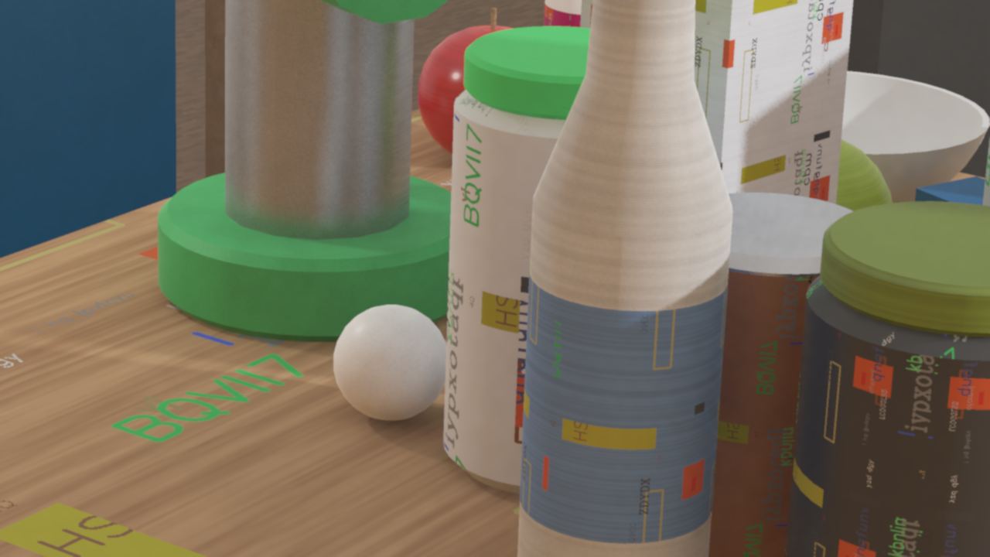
Quick one: depth of the ball seen at (390, 362)?
A: 96.0 centimetres B: 543.2 centimetres C: 171.1 centimetres D: 304.8 centimetres
-> A
how wide would u say the ball seen at (390, 362) is
A: 7.2 centimetres B: 4.1 centimetres
-> B
